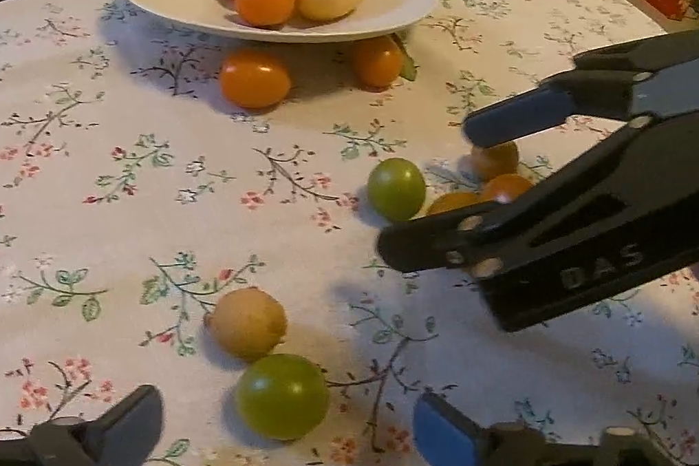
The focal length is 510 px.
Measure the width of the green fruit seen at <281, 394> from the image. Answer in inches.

1.1 inches

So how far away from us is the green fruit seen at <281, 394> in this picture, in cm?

15.4 centimeters

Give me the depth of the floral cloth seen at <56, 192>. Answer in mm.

220 millimeters

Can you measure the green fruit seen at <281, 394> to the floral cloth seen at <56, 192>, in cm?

14.6 centimeters

